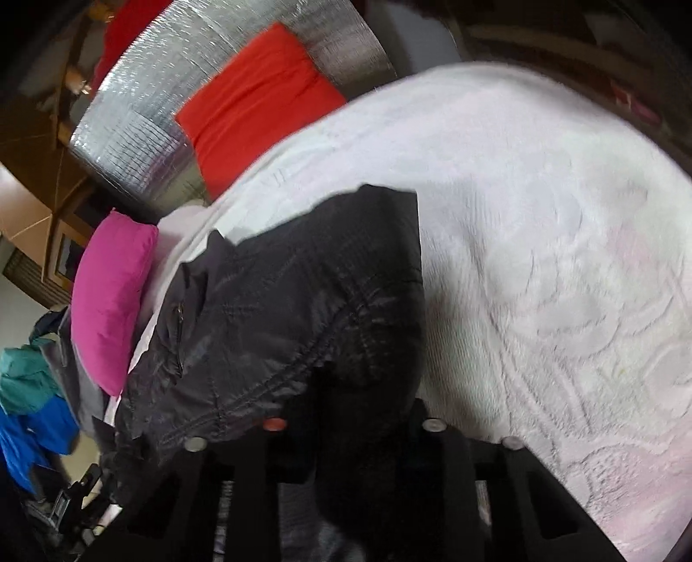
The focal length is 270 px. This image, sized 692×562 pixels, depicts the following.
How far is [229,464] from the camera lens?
6.3 centimetres

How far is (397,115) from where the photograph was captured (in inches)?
10.71

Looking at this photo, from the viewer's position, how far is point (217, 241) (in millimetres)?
296

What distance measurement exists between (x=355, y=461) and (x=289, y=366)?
6.1cm

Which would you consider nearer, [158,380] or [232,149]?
[158,380]

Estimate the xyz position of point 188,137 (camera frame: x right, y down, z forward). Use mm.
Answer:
(-464, -475, 546)

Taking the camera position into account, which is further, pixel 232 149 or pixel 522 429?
pixel 232 149

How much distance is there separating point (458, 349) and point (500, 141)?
0.183m

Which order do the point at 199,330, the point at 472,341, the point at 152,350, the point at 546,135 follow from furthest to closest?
the point at 152,350, the point at 199,330, the point at 546,135, the point at 472,341

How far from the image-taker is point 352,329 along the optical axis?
0.115m

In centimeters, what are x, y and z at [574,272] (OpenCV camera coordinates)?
(12.0, -1.7, 10.4)

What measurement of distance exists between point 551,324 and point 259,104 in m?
0.654

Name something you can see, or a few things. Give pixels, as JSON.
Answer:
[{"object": "jacket", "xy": [303, 281]}]

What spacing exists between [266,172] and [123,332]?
400mm

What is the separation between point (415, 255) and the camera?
12.0cm

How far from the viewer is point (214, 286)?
0.808ft

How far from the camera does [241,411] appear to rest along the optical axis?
0.140m

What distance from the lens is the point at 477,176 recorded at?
165 millimetres
